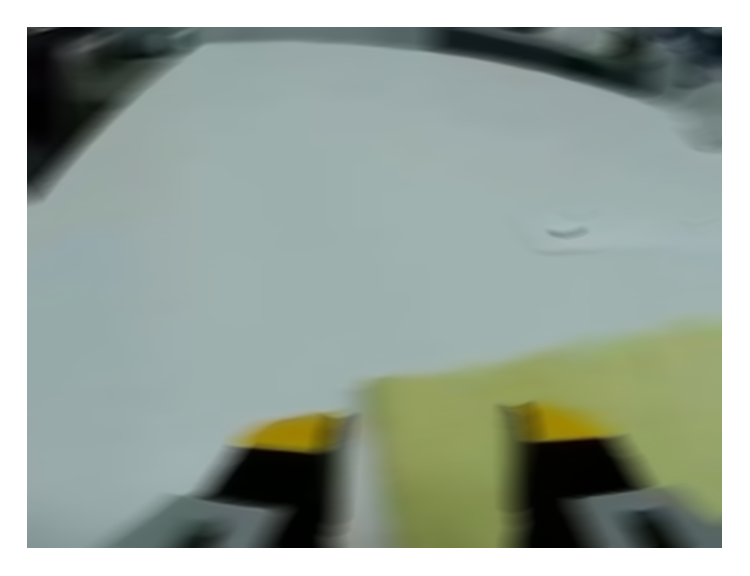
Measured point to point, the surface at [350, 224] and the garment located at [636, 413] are 0.228 metres apart.
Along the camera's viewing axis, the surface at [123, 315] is 0.200 metres out.
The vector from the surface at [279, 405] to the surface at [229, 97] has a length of 0.408 metres.
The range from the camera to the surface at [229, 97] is 0.428 metres.
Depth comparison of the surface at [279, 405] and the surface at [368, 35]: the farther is the surface at [368, 35].
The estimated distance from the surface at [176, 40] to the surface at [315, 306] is 1.665 metres.
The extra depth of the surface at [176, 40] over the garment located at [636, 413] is 1.067 metres.
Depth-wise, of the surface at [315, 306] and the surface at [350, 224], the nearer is the surface at [315, 306].
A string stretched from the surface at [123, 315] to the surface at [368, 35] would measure 0.805 metres.
